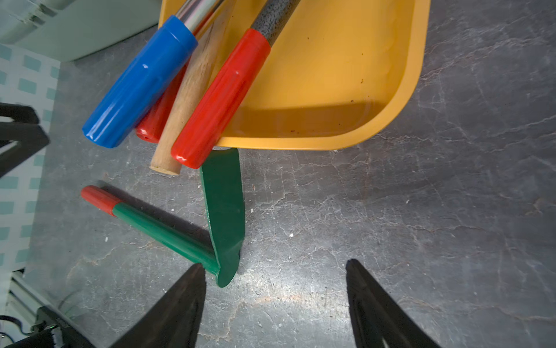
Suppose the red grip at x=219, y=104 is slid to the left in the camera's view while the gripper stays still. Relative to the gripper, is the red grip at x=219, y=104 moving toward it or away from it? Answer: away from it
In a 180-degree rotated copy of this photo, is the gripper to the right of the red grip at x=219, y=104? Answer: no
